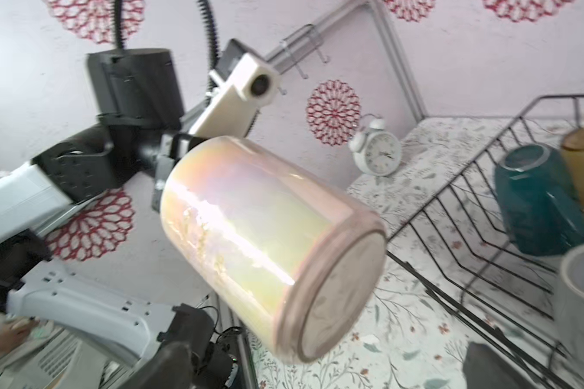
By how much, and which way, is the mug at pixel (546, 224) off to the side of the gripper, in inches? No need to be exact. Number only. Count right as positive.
+10
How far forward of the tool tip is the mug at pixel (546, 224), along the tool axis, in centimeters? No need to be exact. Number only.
23
